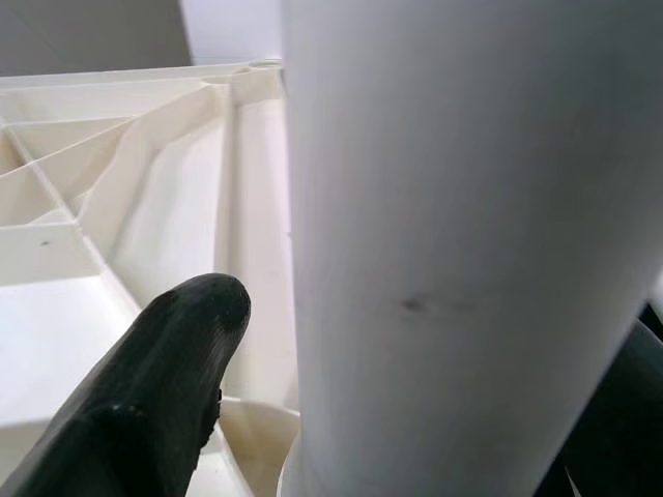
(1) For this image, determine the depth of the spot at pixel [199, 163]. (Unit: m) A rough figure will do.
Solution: About 0.31 m.
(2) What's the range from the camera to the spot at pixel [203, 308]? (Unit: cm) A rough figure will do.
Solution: 8 cm, roughly.
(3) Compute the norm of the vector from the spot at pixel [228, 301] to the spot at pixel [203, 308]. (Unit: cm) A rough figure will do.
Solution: It comes to 1 cm.
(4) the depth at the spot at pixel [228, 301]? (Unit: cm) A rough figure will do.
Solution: About 9 cm.
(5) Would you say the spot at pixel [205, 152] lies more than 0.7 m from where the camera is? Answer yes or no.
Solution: no
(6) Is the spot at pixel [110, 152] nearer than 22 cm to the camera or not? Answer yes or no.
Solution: no
